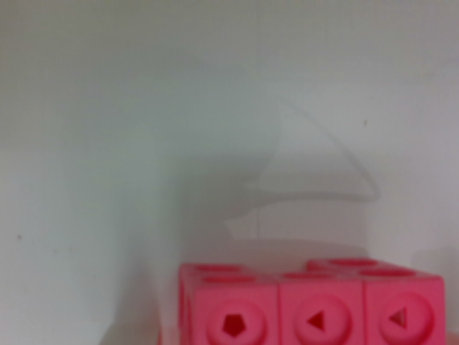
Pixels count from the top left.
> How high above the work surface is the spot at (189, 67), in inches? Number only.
0.0
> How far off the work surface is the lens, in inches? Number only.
6.0
